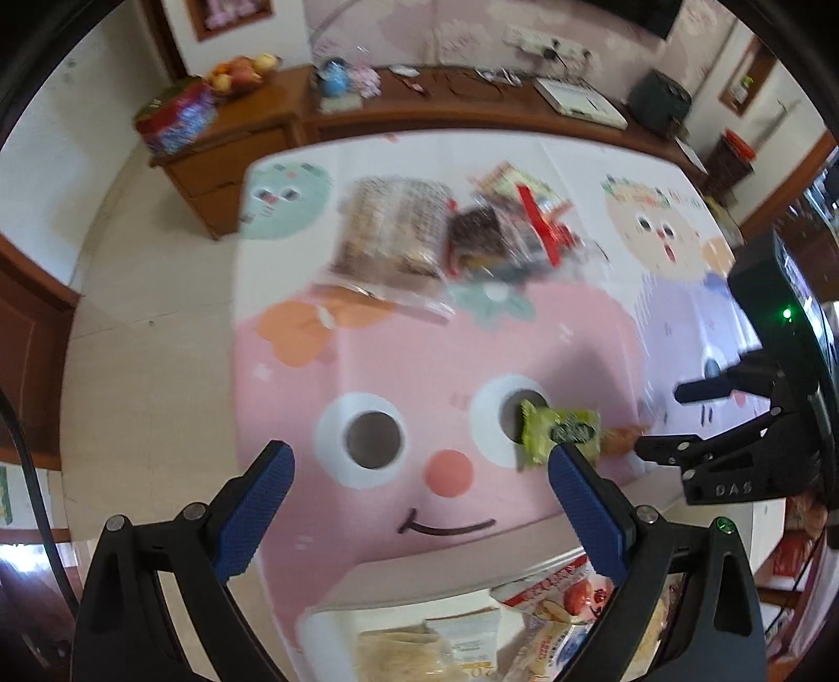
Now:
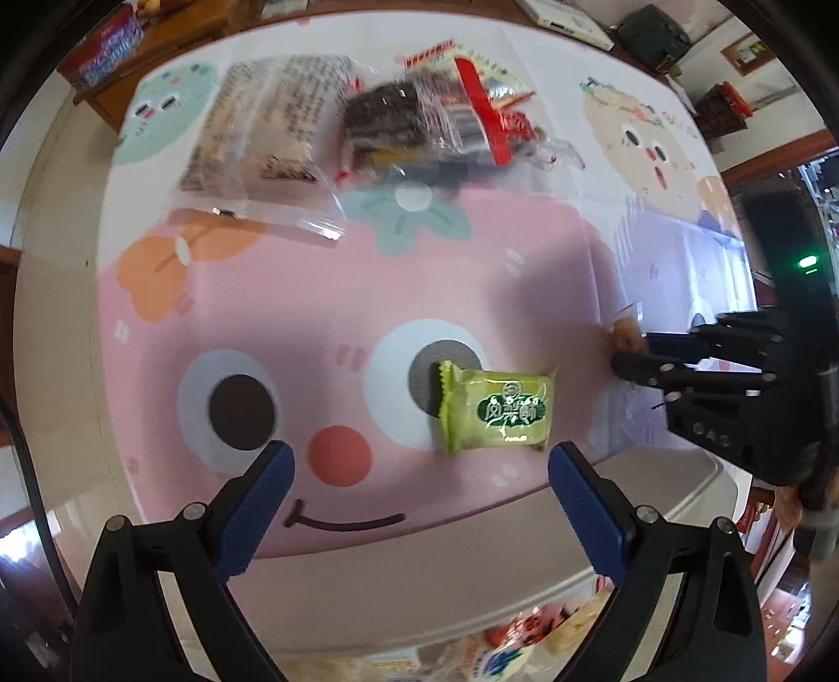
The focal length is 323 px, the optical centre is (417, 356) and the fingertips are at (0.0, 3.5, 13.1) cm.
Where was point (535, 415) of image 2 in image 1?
[588, 436]
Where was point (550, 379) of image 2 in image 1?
[597, 411]
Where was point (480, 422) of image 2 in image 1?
[551, 442]
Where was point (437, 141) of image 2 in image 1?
[513, 251]
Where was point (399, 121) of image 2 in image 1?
[487, 237]
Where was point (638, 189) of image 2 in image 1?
[651, 267]
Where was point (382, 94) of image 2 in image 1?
[474, 216]
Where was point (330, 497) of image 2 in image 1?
[439, 506]
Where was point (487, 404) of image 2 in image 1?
[555, 430]
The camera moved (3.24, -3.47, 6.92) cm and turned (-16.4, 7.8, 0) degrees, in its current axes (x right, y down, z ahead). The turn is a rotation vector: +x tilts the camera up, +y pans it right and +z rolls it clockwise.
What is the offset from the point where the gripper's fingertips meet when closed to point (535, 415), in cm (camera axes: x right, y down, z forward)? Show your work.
Match in image 1: (588, 436)
Lens distortion: too large to triangulate
Estimated depth ≈ 15.7 cm
Right of the camera ≈ 6.1 cm
Down from the camera ≈ 3.0 cm
Offset = (right, down, depth) − fingertips = (6.1, 3.0, 15.7) − (0.0, 3.5, 13.1) = (6.1, -0.5, 2.6) cm
Between the fingers? no
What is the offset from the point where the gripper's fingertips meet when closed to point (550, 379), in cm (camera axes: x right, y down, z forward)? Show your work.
Match in image 1: (597, 411)
Lens distortion: too large to triangulate
Estimated depth ≈ 16.5 cm
Right of the camera ≈ 7.3 cm
Down from the camera ≈ 1.2 cm
Offset = (right, down, depth) − fingertips = (7.3, 1.2, 16.5) − (0.0, 3.5, 13.1) = (7.3, -2.3, 3.4) cm
Between the fingers? no
